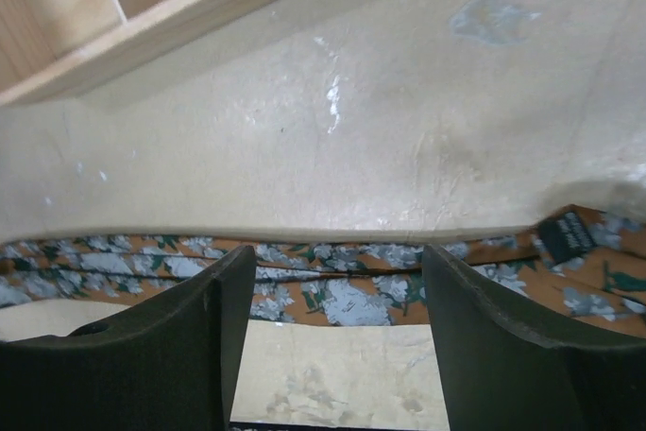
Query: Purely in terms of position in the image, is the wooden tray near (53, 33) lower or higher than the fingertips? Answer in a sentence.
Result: The wooden tray near (53, 33) is higher in the image.
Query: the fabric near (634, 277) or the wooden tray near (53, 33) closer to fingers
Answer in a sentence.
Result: Between the fabric and the wooden tray, the closer to the fingers is the fabric.
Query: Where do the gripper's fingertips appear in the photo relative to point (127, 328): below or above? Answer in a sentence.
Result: The gripper's fingertips appear above point (127, 328) in the photo.
